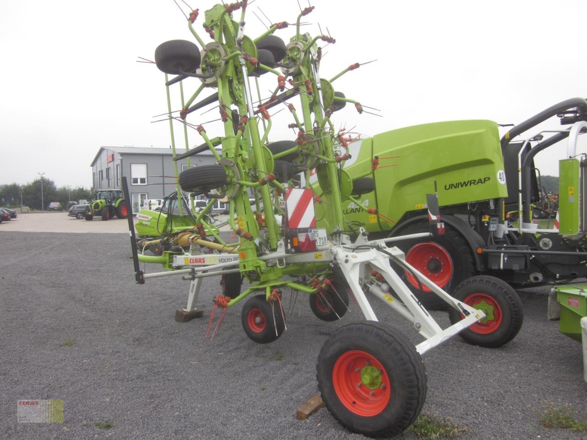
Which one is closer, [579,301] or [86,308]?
[579,301]

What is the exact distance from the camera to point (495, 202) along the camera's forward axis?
575cm

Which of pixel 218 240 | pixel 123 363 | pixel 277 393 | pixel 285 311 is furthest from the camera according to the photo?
pixel 285 311

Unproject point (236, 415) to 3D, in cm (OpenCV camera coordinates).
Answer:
(-38, 131, 289)

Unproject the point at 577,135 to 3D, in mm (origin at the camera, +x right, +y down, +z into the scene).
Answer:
(3218, -953, 4902)

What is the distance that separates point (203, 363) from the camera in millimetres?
3900

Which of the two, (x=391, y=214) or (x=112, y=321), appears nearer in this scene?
(x=112, y=321)

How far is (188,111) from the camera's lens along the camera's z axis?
4.55 m

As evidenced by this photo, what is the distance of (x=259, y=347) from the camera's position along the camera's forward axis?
432 centimetres

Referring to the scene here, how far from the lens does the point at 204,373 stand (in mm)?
3662

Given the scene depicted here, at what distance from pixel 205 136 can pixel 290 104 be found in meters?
1.04

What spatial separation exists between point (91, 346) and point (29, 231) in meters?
16.7

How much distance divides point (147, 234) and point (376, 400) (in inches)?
375

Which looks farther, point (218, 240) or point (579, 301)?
point (218, 240)

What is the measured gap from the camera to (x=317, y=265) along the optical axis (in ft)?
14.0

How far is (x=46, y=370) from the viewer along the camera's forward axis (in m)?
3.69

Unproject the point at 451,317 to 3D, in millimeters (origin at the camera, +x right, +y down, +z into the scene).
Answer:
(1383, 860, 3801)

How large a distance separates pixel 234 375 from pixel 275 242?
4.04ft

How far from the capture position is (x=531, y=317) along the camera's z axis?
5191 mm

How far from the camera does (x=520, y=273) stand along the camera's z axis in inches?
213

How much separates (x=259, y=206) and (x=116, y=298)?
3125 mm

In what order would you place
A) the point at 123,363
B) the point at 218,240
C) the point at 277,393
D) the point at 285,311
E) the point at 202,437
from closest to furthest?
the point at 202,437 → the point at 277,393 → the point at 123,363 → the point at 218,240 → the point at 285,311

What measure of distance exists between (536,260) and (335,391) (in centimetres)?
377
